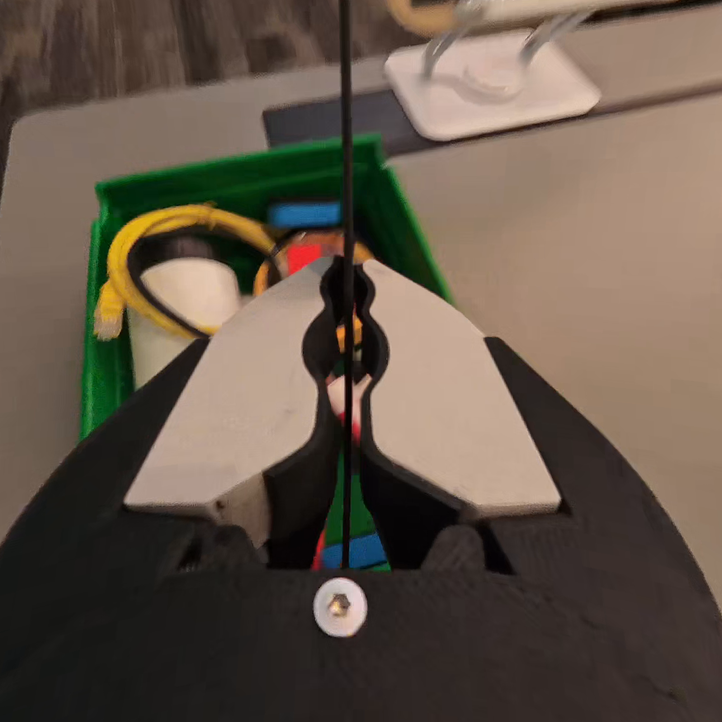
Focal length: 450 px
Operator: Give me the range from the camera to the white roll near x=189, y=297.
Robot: 27.1 centimetres
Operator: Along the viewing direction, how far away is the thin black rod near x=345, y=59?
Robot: 9.6 centimetres
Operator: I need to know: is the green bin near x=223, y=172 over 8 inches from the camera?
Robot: yes
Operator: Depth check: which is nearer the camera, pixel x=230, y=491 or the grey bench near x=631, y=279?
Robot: pixel x=230, y=491
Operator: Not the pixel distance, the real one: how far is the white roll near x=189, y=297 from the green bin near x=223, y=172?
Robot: 11.2 centimetres
